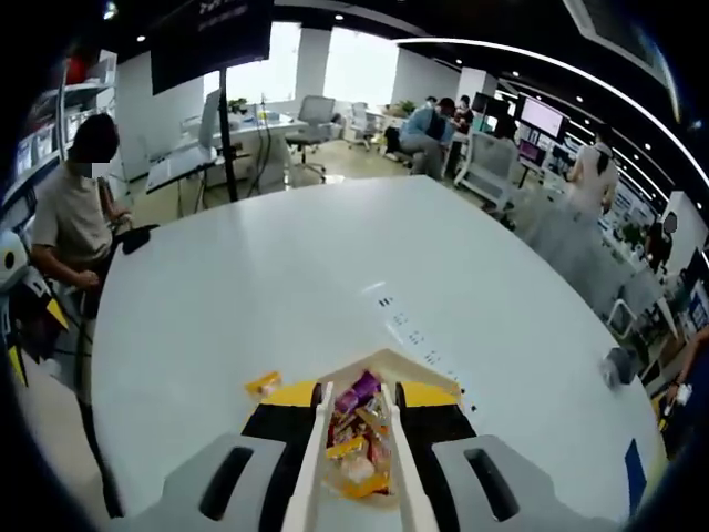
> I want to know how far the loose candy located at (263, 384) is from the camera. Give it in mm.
262 millimetres or so.
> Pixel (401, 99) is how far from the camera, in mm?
Depth: 4184 millimetres.
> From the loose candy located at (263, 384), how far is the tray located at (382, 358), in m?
Estimated: 0.163 metres.
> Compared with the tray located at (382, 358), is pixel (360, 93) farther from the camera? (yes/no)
Yes.
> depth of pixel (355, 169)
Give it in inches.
119.0 inches from the camera.
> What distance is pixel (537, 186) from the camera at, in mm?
Approximately 1623 millimetres.
